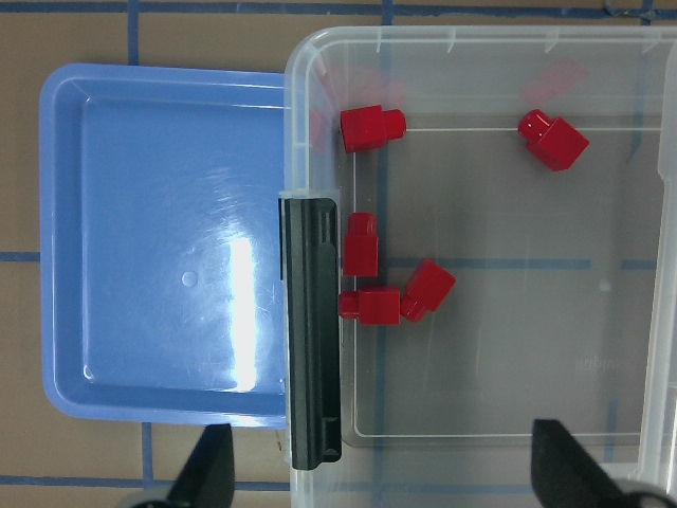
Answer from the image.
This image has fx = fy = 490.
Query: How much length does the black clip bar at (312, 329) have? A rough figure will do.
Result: The longest visible dimension of the black clip bar at (312, 329) is 17 centimeters.
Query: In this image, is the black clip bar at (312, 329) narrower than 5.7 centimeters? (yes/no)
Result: yes
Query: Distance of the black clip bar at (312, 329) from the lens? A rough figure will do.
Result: The black clip bar at (312, 329) lies at roughly 30 centimeters from the camera.
